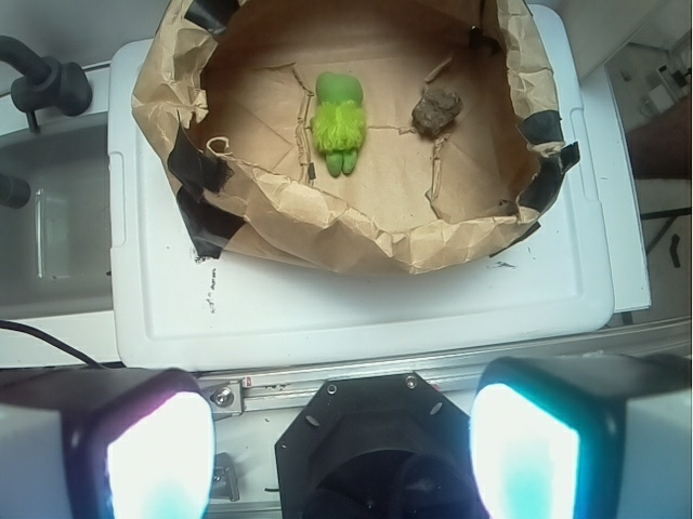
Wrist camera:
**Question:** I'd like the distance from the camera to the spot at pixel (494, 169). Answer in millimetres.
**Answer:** 285

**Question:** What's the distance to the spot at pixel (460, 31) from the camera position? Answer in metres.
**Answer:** 0.290

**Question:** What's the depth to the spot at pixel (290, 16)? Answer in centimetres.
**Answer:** 27.5

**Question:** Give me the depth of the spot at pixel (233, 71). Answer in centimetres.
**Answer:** 29.4

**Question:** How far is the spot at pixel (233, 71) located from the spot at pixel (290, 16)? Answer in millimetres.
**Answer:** 64

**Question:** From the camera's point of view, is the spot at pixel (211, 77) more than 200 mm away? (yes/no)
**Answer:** Yes

